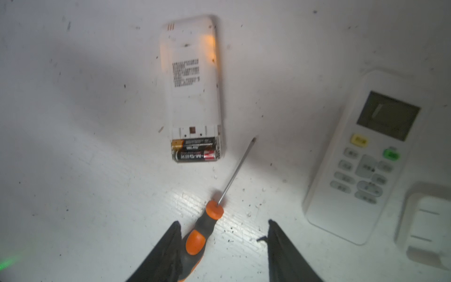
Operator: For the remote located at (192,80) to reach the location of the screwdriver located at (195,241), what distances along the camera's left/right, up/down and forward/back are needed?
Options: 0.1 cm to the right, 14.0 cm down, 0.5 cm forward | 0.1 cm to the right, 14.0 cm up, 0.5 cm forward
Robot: 0.1 cm to the right, 14.0 cm down, 0.5 cm forward
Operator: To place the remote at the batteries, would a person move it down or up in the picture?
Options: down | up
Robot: down
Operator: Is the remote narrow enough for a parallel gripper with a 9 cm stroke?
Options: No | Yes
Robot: Yes
